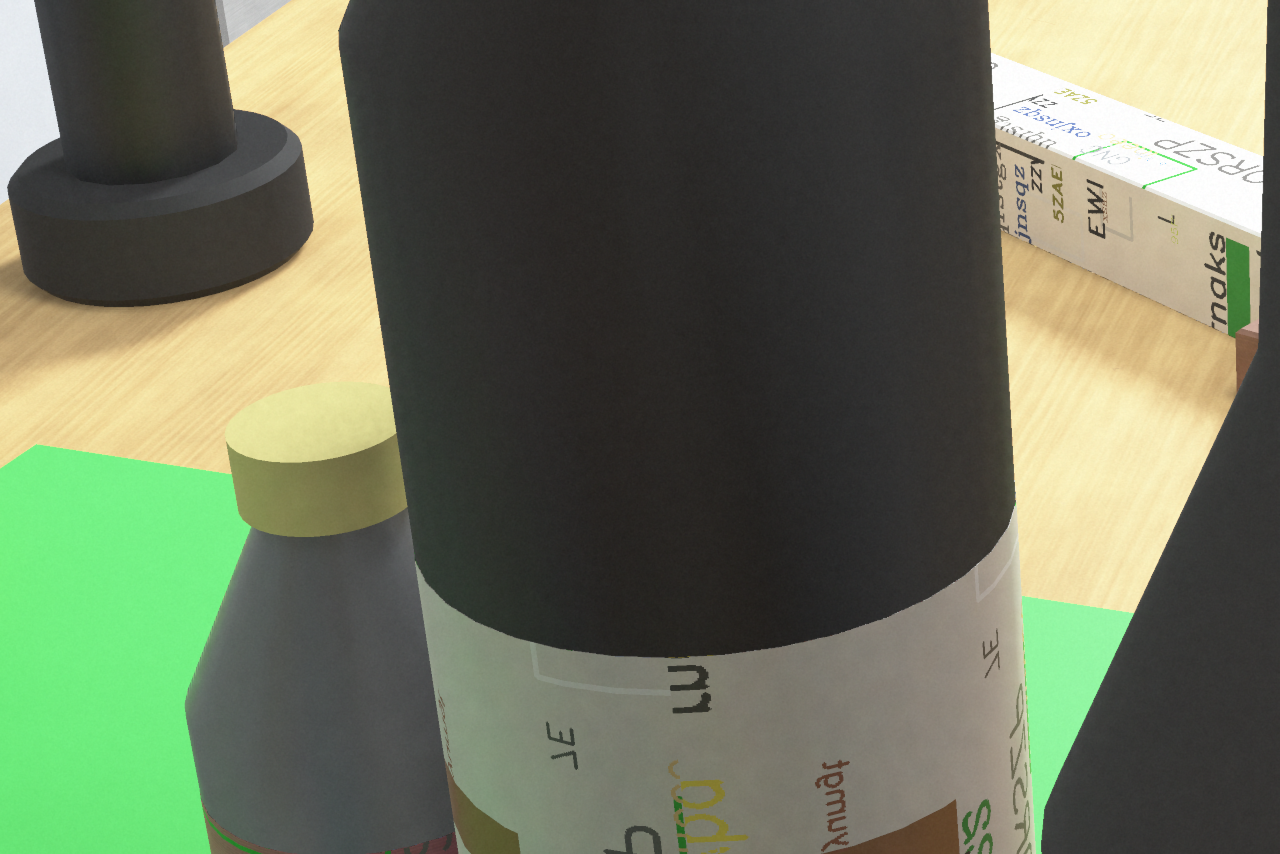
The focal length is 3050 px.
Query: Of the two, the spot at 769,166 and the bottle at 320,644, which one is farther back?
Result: The bottle at 320,644.
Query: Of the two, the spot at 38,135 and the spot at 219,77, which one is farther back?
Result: The spot at 38,135.
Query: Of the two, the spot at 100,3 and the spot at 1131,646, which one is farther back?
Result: The spot at 100,3.
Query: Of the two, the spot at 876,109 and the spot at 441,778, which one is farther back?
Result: The spot at 441,778.
